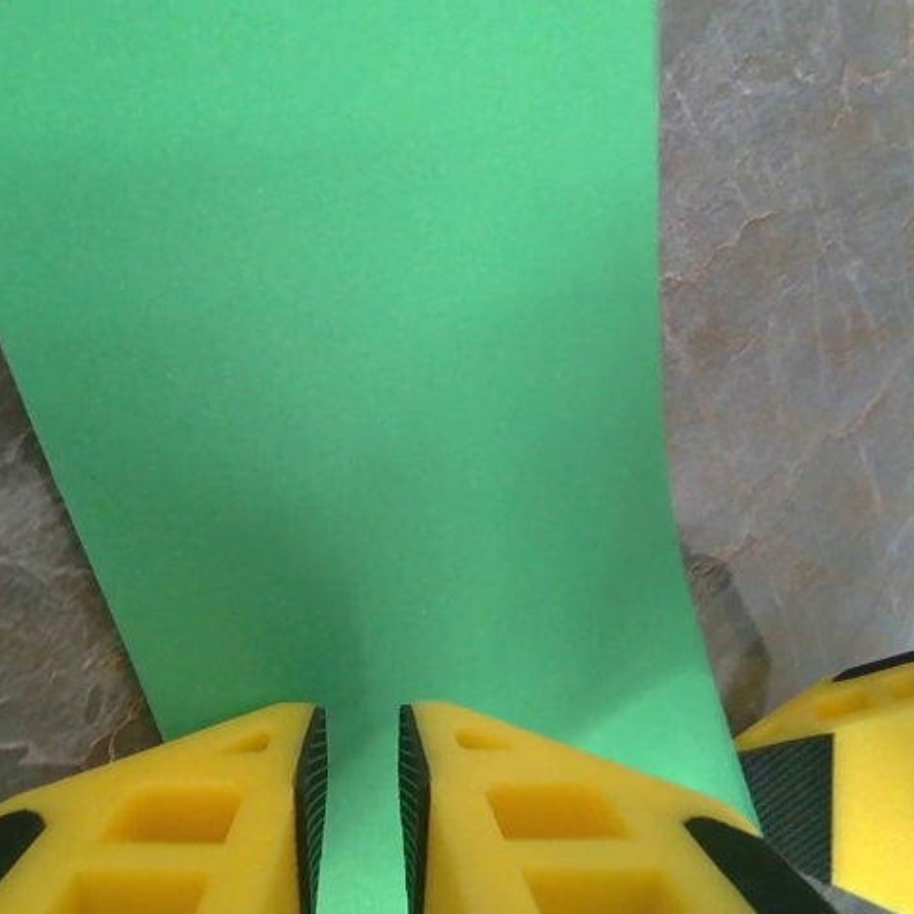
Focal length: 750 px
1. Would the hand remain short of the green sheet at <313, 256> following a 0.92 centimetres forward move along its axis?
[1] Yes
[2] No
1
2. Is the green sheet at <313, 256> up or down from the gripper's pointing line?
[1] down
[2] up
2
